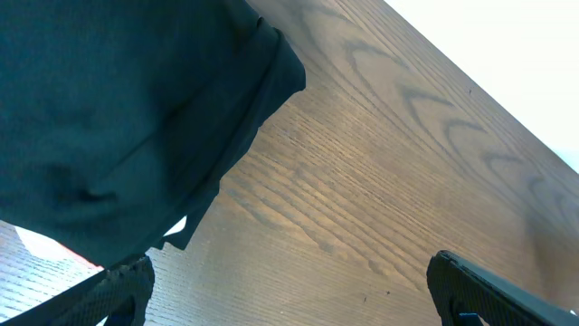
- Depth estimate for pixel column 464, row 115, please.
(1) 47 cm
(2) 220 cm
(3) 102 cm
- 1
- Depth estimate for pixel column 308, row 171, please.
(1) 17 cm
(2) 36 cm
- 2
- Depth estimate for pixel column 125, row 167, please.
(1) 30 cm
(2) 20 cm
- 2
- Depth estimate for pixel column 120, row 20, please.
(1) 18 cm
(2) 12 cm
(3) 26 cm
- 1
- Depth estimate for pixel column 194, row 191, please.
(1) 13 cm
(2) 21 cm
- 2
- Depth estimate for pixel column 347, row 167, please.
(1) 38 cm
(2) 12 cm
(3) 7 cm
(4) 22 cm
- 1
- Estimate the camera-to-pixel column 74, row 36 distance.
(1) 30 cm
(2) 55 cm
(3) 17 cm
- 3
